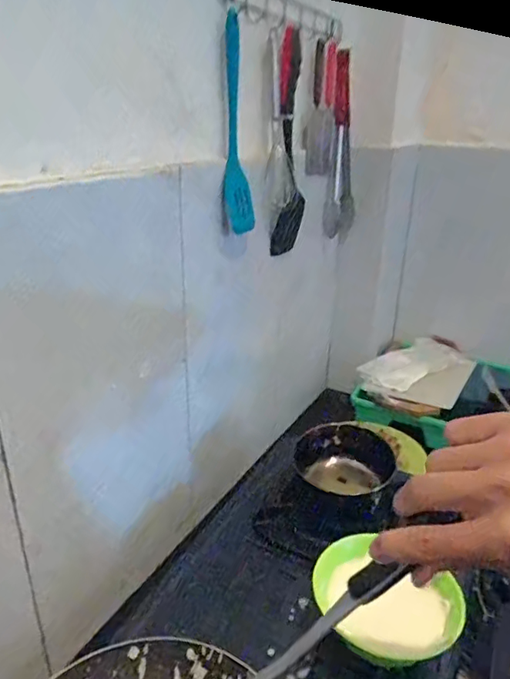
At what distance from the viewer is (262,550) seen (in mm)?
703

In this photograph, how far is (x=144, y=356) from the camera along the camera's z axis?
714mm

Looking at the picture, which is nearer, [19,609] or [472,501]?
[472,501]

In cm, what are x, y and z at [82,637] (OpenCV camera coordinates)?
(-22.2, 38.4, 67.6)

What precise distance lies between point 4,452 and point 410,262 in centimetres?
106.9

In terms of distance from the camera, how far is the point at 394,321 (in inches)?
58.00

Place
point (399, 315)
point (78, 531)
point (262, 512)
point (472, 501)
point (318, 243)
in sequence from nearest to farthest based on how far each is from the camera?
1. point (472, 501)
2. point (78, 531)
3. point (262, 512)
4. point (318, 243)
5. point (399, 315)

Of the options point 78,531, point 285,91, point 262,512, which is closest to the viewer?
point 78,531

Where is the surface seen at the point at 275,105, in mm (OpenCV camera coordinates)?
(32, -366, 821)

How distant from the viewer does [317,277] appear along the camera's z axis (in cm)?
124.8

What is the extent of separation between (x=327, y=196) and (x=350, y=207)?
128mm

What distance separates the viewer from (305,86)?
0.889 meters

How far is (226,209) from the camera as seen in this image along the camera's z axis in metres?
0.751

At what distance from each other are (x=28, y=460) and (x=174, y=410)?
0.823 ft

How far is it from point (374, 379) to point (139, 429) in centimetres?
61.0

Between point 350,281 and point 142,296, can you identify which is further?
point 350,281

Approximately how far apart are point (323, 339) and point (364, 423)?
0.292 metres

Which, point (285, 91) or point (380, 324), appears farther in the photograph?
point (380, 324)

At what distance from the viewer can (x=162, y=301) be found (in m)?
0.712

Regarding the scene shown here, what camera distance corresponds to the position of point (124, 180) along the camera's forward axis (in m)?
0.597

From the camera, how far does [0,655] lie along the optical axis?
578 millimetres

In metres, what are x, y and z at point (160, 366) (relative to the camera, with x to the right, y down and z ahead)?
(-0.131, 0.037, 0.733)

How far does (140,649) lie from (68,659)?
22.4cm
